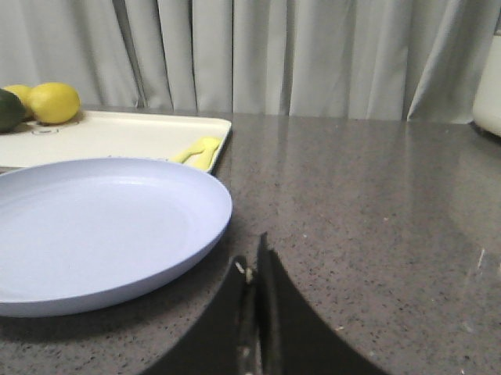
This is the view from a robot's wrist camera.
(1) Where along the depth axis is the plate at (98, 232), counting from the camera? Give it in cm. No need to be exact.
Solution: 32
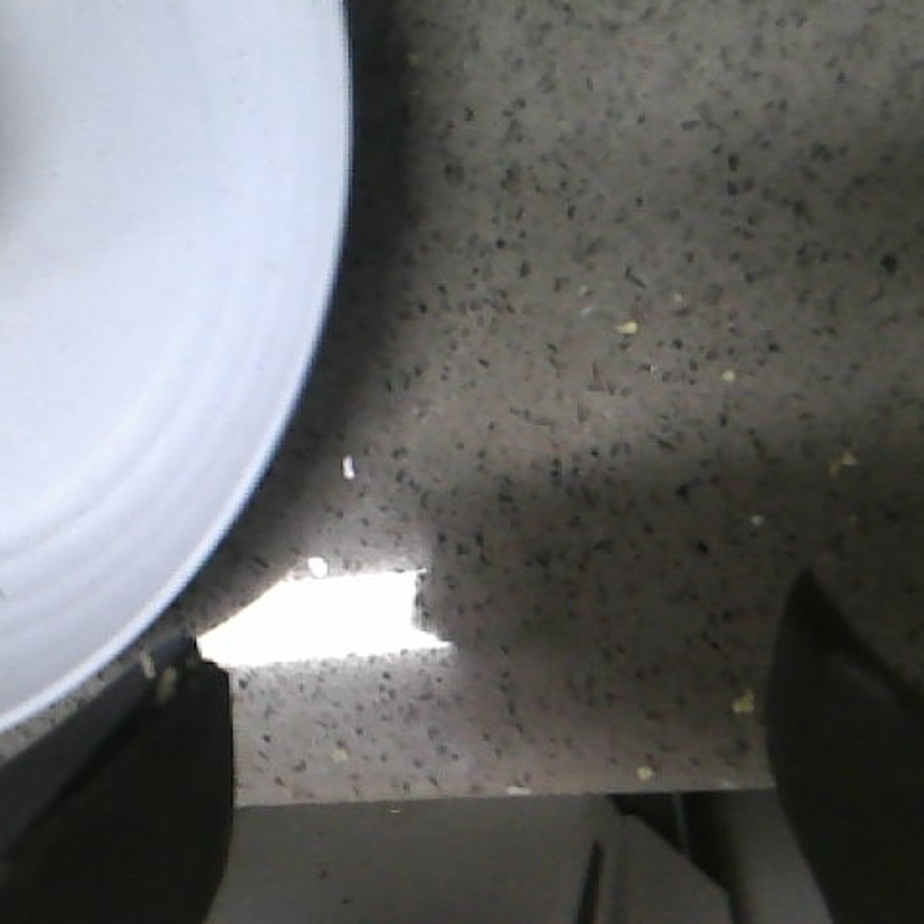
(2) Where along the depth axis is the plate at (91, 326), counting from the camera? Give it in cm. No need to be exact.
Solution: 20
